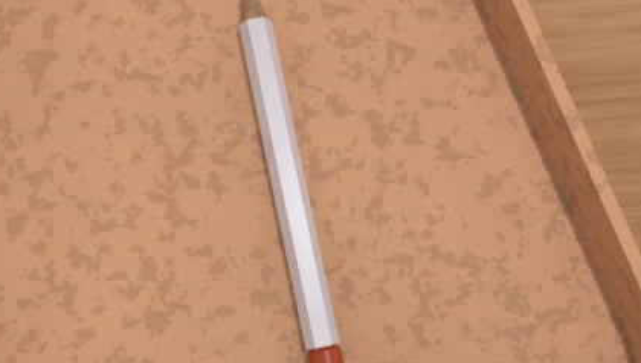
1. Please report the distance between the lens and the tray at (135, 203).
approximately 207 millimetres
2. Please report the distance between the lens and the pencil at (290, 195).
approximately 202 millimetres
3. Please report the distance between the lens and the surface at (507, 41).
approximately 216 millimetres
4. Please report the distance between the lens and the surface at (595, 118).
approximately 222 millimetres
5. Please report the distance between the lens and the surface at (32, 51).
approximately 211 millimetres
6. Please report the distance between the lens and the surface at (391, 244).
approximately 210 millimetres
